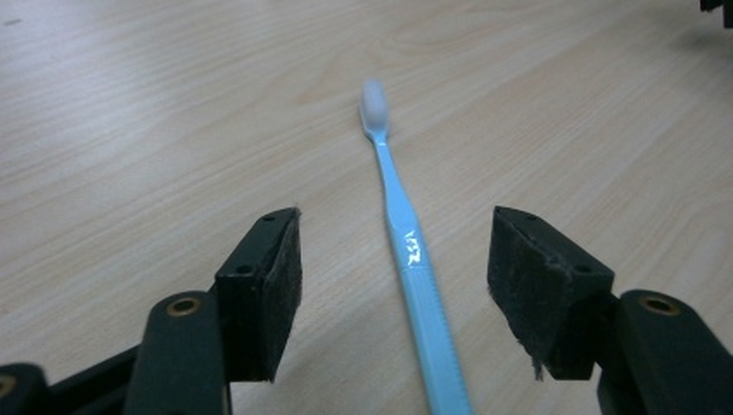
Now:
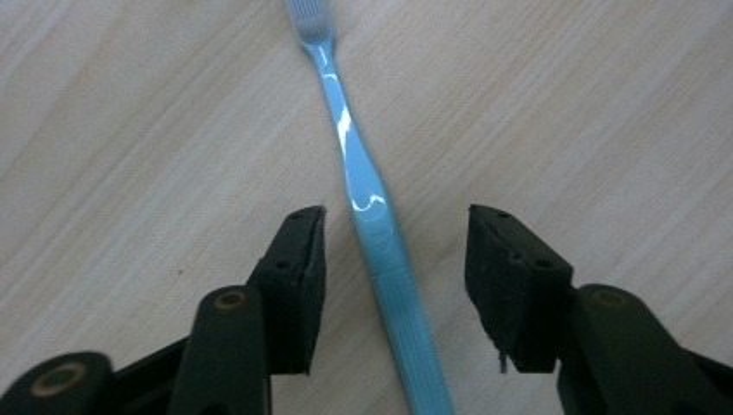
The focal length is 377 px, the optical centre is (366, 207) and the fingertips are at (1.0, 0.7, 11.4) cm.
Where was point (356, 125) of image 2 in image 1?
[398, 177]
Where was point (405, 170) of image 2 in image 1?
[430, 212]
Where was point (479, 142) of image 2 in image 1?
[491, 199]
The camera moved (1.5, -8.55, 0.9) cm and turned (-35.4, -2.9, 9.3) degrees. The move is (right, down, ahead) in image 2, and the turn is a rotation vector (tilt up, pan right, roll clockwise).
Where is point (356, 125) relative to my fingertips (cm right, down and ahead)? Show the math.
Same point in image 1: (398, 177)
Lens distortion: small
Without the rotation = (398, 177) rotated by (35.4, 2.9, -9.3) degrees = (400, -118)
Shift in y = -118 - 125 = -243 px
Pixels from centre = -118 - 207 = -325 px
Depth = (focal length * move down - pixels from centre * move ahead) / shift = (377 * (-8.55) - (-325) * 0.9) / (-243) = (-3223.35 - (-292.5)) / (-243) = -2930.85 / (-243) = 12.1 cm
Right of the camera = (x - centre x) * depth / focal length = (356 - 366) * 12.1 / 377 = -0.3 cm
Down from the camera = (y - centre y) * depth / focal length = (125 - 207) * 12.1 / 377 = -2.6 cm
From the fingertips = (right, down, depth) - fingertips = (-0.3, -2.6, 12.1) - (1.0, 0.7, 11.4) = (-1.3, -3.3, 0.7) cm
Between the fingers? no
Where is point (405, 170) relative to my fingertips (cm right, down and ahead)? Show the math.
Same point in image 1: (430, 212)
Lens distortion: small
Without the rotation = (430, 212) rotated by (35.4, 2.9, -9.3) degrees = (445, -70)
Shift in y = -70 - 170 = -240 px
Pixels from centre = -70 - 207 = -277 px
Depth = (focal length * move down - pixels from centre * move ahead) / shift = (377 * (-8.55) - (-277) * 0.9) / (-240) = (-3223.35 - (-249.3)) / (-240) = -2974.05 / (-240) = 12.4 cm
Right of the camera = (x - centre x) * depth / focal length = (405 - 366) * 12.4 / 377 = 1.3 cm
Down from the camera = (y - centre y) * depth / focal length = (170 - 207) * 12.4 / 377 = -1.2 cm
From the fingertips = (right, down, depth) - fingertips = (1.3, -1.2, 12.4) - (1.0, 0.7, 11.4) = (0.3, -1.9, 1.0) cm
Between the fingers? no
